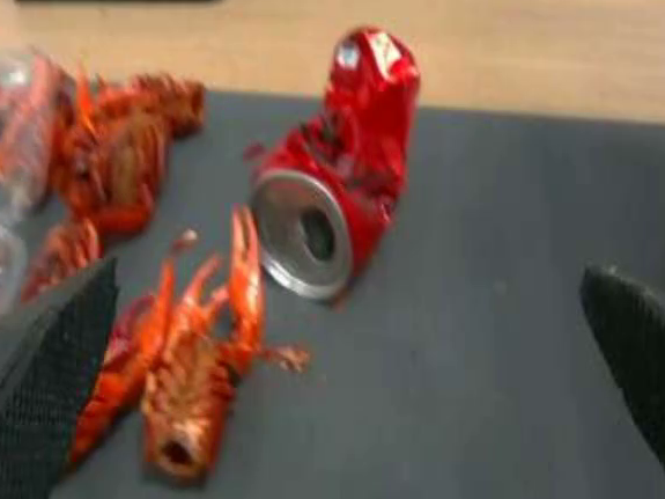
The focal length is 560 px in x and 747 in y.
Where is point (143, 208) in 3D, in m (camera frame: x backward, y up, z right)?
(-0.318, 0.017, -0.110)

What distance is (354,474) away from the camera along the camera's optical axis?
0.723ft

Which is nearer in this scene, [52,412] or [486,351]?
[52,412]

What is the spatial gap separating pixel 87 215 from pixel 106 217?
0.034ft

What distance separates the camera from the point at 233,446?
0.231m

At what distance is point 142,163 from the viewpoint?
32.6 cm

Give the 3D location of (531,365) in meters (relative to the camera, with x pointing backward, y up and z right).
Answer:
(-0.257, -0.039, 0.088)

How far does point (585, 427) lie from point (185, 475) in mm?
162

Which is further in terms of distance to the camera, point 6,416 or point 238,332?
point 238,332

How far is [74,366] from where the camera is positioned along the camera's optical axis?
3.78 inches

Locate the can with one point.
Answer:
(338,168)

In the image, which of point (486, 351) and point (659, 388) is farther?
point (486, 351)

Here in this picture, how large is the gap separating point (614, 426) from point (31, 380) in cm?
22.1

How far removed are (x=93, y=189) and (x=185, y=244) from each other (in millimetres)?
57

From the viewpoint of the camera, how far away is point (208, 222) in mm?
328

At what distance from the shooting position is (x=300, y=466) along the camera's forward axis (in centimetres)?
22.3

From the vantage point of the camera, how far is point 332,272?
0.274 m

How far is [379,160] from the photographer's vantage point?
11.65 inches
